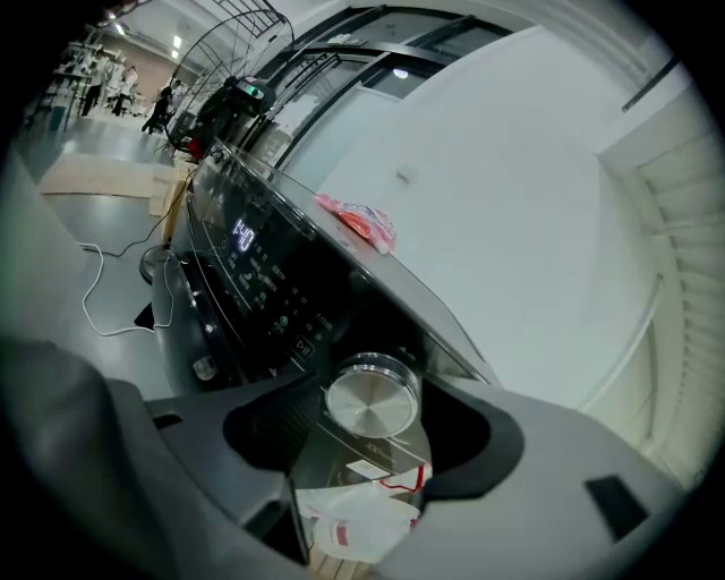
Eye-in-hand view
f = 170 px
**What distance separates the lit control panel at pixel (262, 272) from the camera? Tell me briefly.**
Looks like 12.3 centimeters.

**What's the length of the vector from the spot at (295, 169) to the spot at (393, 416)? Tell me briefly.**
Around 192.1 centimeters, point to point.

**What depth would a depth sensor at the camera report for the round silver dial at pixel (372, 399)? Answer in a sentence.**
It's roughly 9.8 centimeters from the lens.

